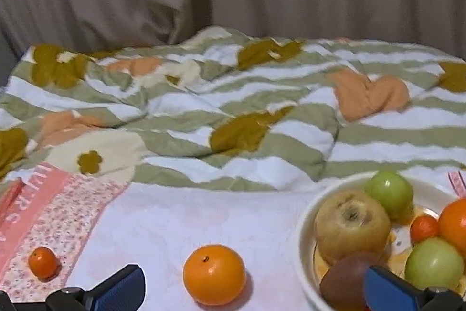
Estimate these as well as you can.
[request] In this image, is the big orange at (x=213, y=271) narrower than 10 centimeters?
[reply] Yes.
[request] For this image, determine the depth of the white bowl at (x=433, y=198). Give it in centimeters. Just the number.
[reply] 36
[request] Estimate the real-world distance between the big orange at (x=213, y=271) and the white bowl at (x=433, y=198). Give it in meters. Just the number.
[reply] 0.25
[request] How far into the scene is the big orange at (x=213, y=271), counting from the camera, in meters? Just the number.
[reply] 0.31
